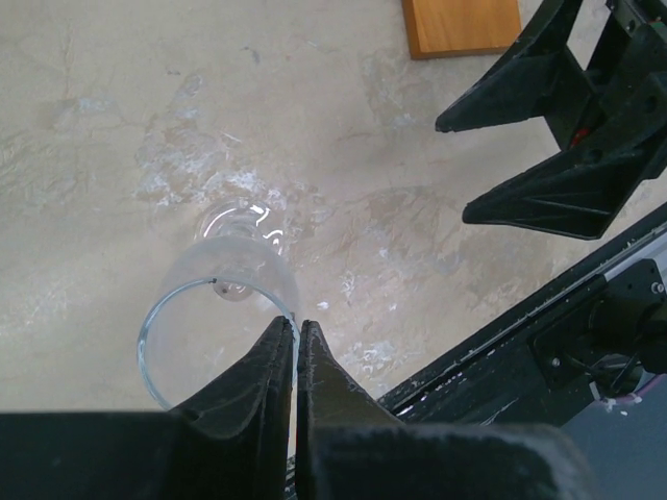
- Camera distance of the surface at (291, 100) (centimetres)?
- Estimated at 39.9 centimetres.
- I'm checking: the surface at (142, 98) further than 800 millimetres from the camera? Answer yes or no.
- No
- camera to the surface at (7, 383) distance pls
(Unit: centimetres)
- Its depth is about 33.0 centimetres.
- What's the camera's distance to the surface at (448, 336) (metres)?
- It's about 0.456 metres away.
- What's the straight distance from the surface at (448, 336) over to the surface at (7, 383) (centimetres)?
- Around 38.7 centimetres.
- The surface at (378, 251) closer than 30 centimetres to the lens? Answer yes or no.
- No
